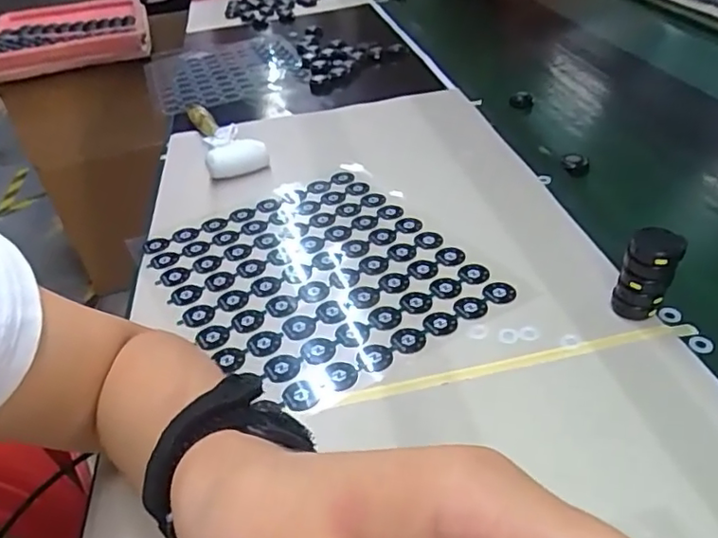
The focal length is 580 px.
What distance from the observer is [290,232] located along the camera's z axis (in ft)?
1.716

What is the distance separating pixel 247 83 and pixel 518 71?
878 millimetres

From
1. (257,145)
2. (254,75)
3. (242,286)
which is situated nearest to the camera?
(242,286)

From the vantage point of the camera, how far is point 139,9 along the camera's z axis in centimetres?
182.3

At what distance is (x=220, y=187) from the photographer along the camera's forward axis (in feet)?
2.058

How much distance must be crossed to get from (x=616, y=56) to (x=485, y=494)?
0.923 metres

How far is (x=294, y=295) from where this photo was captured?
45.0 cm

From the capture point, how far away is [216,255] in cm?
50.3

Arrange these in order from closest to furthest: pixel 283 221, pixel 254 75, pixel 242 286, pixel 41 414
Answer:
1. pixel 41 414
2. pixel 242 286
3. pixel 283 221
4. pixel 254 75

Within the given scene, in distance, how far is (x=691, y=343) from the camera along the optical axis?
0.365 m

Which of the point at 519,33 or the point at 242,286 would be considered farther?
the point at 519,33

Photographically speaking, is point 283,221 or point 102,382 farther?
point 283,221

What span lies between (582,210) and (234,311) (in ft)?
1.114

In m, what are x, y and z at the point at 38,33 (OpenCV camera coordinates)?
(-0.880, -0.643, 1.639)

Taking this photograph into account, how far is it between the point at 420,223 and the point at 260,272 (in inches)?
5.71

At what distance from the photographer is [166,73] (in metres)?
0.955

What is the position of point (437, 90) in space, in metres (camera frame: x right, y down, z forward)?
(0.104, -0.235, 0.768)

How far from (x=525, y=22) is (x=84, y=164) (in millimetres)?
1119

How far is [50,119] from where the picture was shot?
148.5 centimetres

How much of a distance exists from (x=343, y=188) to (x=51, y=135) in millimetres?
1209

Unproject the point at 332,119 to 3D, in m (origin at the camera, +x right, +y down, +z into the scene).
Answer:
(-0.034, -0.190, 0.746)

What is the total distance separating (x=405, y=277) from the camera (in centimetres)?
44.9

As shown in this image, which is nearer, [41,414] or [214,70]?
[41,414]
